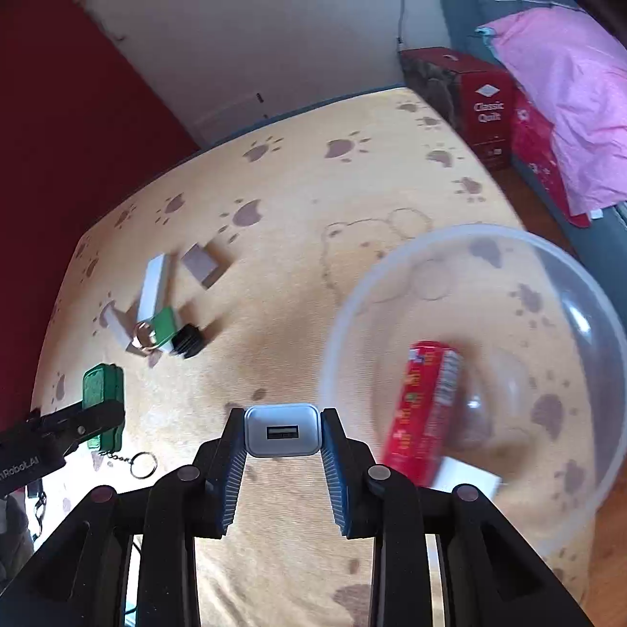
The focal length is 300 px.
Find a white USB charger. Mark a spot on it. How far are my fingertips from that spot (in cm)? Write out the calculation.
Where the fingertips would meet: pixel (288, 421), depth ≈ 12.9 cm
White USB charger: pixel (283, 429), depth ≈ 11.0 cm
Ahead = object depth − fingertip depth = 11.0 − 12.9 = -1.9 cm
Right of the fingertips ≈ -0.2 cm
Down from the fingertips ≈ -0.2 cm
Total distance = √(ahead² + right² + down²) = √((-1.9)² + (-0.2)² + (-0.2)²) = 1.9 cm
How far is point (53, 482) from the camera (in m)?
0.32
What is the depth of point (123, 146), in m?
0.82
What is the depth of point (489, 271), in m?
0.19
